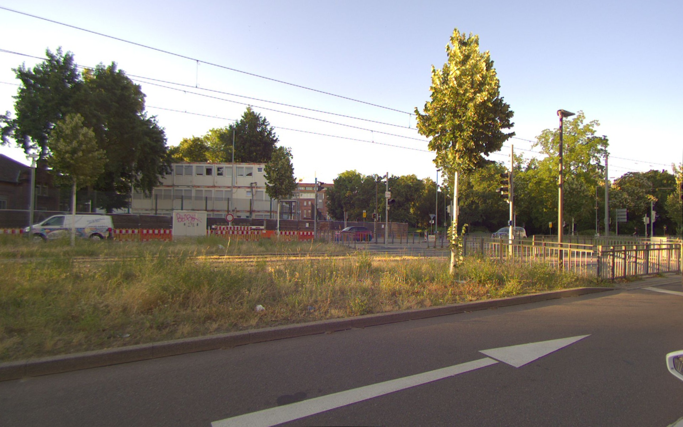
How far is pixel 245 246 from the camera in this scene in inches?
675

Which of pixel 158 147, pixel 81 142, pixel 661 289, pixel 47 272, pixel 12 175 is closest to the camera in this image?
pixel 47 272

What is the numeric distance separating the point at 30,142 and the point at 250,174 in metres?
21.1

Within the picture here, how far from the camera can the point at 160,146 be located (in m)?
34.1

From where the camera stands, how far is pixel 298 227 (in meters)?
38.0

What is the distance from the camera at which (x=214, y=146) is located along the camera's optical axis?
66.3 m

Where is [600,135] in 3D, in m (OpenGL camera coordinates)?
(47.82, 14.53, -65.25)

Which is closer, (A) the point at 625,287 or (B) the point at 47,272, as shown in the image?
(B) the point at 47,272

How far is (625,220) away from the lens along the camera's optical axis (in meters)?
64.7

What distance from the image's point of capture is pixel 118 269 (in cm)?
749

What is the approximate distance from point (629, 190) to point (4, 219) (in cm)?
8585

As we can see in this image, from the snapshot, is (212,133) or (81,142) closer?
(81,142)

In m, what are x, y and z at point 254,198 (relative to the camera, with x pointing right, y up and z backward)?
(-10.98, 2.09, -42.78)

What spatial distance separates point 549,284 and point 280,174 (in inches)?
649

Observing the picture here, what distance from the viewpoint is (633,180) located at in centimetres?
7132

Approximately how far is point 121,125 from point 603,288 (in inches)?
1557

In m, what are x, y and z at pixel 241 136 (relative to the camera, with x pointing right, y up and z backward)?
(-15.14, 11.25, -51.61)

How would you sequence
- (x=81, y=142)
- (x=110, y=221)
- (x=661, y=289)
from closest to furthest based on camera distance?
(x=661, y=289) < (x=81, y=142) < (x=110, y=221)

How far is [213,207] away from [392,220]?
78.2 feet

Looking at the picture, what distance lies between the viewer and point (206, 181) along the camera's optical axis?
1680 inches

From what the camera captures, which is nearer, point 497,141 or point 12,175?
point 497,141

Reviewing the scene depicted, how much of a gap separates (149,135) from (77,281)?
33.1 m

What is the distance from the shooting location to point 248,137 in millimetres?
51105
